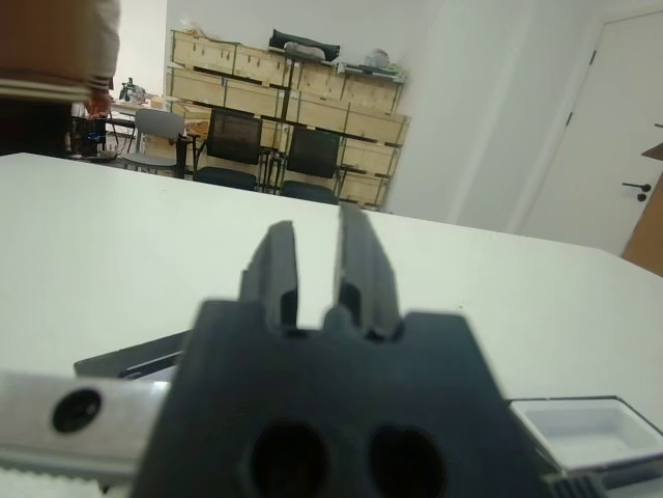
Find how much deeper point (253,66) is than point (406,282) in this image. I need it in metres. Number only. -> 2.04
Which has the larger distance to the camera, point (86,248) or point (425,26)? -> point (425,26)
At what distance from the camera does point (343,160) appear (metres)? Number only. -> 2.57
Find which of point (546,35) and point (104,218) lies farther from the camera. -> point (546,35)
Point (406,282) to point (425,26), how far (metres)? Number only. -> 2.87
